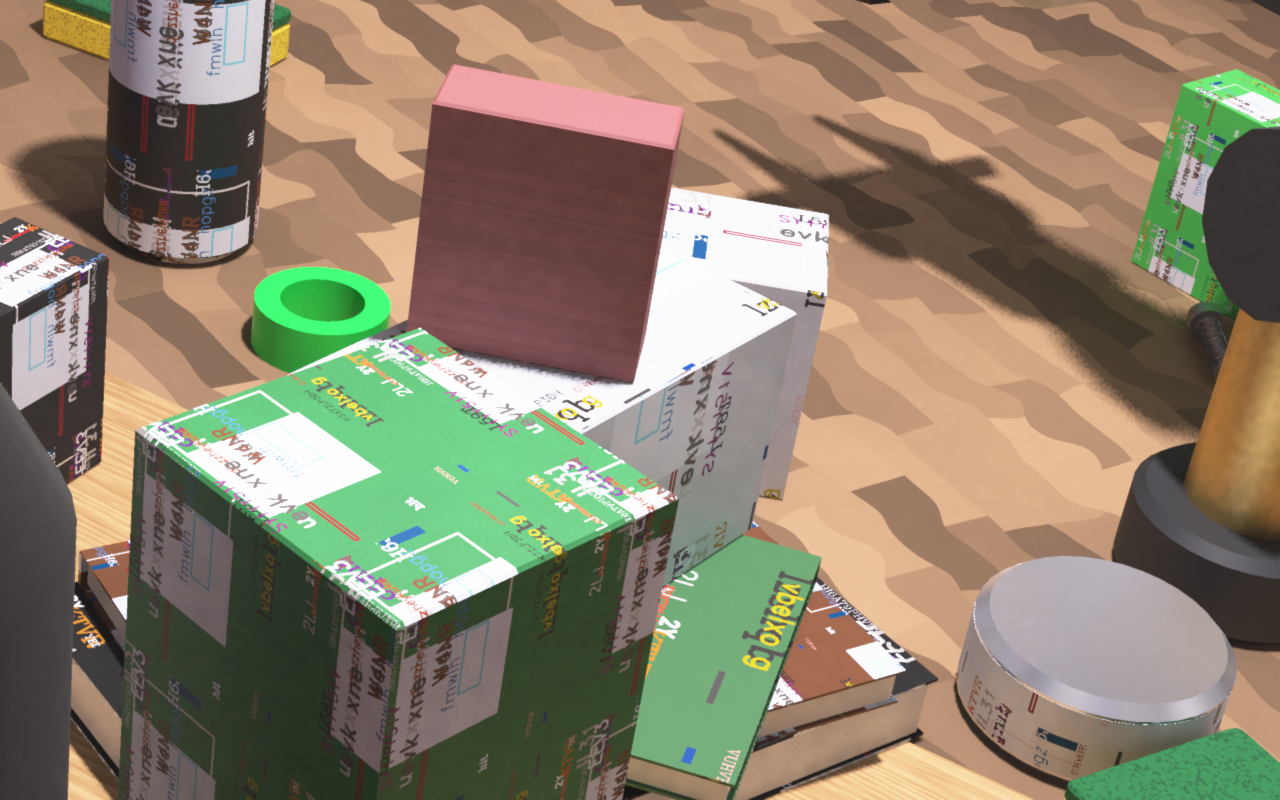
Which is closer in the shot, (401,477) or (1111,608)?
(401,477)

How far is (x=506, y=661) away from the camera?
0.45m

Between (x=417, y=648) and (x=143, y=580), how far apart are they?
76 mm

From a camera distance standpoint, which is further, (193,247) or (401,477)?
(193,247)

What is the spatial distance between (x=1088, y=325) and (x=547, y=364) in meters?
0.41

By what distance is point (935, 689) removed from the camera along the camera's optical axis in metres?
0.78

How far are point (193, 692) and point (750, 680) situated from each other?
24.9cm

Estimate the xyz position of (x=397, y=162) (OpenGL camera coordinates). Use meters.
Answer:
(-0.106, 0.104, -1.049)

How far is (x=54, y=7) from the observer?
109.2cm

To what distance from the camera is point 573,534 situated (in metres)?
0.45

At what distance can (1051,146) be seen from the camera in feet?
3.84

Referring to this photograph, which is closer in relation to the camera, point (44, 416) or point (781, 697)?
point (781, 697)

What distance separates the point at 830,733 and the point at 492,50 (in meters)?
0.54

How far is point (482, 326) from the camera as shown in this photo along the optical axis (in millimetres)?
662

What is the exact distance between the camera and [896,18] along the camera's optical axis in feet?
4.21

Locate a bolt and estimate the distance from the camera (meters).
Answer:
(1209, 332), 1.001 meters

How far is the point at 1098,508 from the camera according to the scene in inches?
35.09

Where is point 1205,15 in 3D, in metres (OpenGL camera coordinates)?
(0.321, 0.218, -1.359)
